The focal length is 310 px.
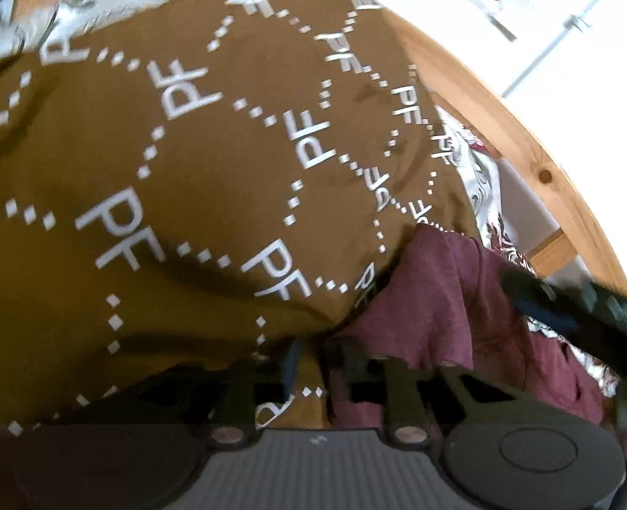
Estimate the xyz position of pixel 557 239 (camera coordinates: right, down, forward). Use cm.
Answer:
(33.8, -2.6, 33.5)

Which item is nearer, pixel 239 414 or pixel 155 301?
pixel 239 414

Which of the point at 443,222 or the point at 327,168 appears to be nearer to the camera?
the point at 327,168

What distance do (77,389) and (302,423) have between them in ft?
0.354

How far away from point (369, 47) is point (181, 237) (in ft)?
0.597

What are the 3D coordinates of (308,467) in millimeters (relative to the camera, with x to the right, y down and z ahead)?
(-1, 39, 48)

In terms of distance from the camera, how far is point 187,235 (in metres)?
0.115

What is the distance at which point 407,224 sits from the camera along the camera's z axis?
239 millimetres

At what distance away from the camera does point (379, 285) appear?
7.95 inches

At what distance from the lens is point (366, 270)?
0.189m

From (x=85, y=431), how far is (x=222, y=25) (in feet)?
0.567

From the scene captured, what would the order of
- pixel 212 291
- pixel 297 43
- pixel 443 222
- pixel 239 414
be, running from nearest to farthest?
pixel 239 414
pixel 212 291
pixel 297 43
pixel 443 222

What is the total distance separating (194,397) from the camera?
73mm

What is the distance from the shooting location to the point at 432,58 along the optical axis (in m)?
0.298

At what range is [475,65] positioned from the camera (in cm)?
32.3

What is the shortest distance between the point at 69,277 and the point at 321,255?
0.119m

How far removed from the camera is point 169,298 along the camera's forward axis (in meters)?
0.109

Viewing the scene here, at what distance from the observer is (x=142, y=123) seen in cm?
10.4

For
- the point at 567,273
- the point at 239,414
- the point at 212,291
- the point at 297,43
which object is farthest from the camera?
the point at 567,273

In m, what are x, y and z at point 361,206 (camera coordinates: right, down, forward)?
(0.029, -0.030, 0.188)

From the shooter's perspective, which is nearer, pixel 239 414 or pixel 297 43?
pixel 239 414

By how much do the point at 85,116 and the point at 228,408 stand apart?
116 millimetres

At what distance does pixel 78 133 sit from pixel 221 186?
66 mm
